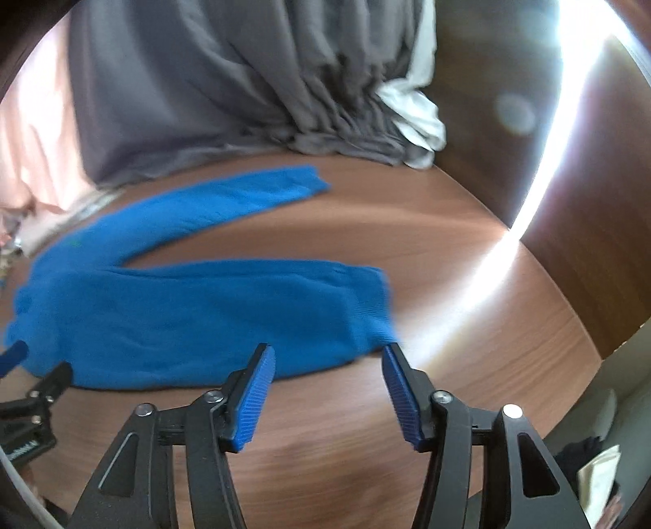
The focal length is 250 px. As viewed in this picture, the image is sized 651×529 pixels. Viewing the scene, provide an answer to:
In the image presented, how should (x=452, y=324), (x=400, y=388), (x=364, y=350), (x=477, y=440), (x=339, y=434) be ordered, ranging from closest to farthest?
1. (x=477, y=440)
2. (x=400, y=388)
3. (x=339, y=434)
4. (x=364, y=350)
5. (x=452, y=324)

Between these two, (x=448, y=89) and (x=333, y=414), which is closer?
(x=333, y=414)

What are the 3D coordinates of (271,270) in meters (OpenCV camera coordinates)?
(-0.052, -0.009, 0.229)

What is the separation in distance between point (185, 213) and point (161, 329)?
19.0cm

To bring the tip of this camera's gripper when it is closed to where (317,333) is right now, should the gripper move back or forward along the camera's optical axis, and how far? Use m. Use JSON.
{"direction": "forward", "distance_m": 0.057}

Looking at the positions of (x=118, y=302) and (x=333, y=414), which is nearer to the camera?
(x=333, y=414)

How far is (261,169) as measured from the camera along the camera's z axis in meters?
0.408

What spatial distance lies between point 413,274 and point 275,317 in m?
0.141

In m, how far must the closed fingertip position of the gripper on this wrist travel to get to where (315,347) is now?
0.054

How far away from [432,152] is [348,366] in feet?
1.338

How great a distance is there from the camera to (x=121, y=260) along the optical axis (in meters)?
0.247

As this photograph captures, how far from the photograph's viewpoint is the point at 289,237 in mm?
278

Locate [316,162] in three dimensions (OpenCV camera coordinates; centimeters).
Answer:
(-2.2, -21.5, 42.4)

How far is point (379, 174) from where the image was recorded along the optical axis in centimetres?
39.7

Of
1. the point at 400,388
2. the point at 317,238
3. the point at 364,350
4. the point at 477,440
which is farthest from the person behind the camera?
the point at 317,238

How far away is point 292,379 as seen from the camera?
173 mm

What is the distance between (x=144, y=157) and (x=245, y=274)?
449mm

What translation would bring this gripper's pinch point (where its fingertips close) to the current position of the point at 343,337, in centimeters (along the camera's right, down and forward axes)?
(1.0, 0.7, 5.6)

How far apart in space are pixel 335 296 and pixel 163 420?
0.523 feet

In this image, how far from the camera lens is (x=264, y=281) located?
217 mm

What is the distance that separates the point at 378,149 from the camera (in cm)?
42.1

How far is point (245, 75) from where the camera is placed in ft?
1.025

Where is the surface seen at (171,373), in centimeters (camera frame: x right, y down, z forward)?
(-12.5, 7.4, 16.1)

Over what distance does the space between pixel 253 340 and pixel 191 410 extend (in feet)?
0.402

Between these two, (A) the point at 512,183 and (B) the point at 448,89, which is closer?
(A) the point at 512,183

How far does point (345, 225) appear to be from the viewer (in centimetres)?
29.5

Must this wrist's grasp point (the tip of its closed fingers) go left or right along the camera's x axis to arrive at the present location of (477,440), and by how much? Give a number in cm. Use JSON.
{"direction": "right", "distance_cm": 5.0}
